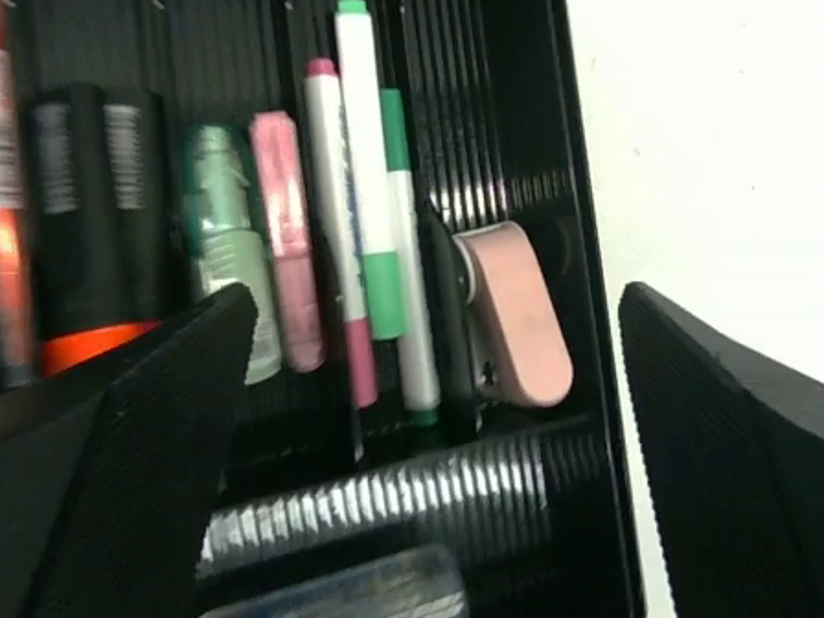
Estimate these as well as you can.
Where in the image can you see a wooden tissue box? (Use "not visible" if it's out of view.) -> not visible
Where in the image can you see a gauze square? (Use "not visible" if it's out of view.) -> not visible
